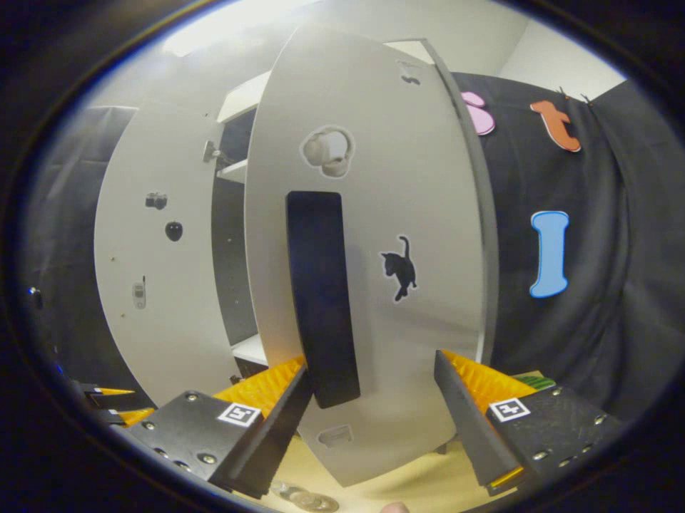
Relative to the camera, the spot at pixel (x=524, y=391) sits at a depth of 0.063 meters.
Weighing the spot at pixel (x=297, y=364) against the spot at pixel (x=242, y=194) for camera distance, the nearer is the spot at pixel (x=297, y=364).
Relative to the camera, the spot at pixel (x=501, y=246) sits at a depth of 0.560 meters.
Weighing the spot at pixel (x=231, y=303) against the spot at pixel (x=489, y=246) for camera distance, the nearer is the spot at pixel (x=489, y=246).
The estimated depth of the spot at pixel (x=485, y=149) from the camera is 0.544 meters.
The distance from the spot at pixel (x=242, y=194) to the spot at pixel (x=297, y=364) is 0.554 meters.
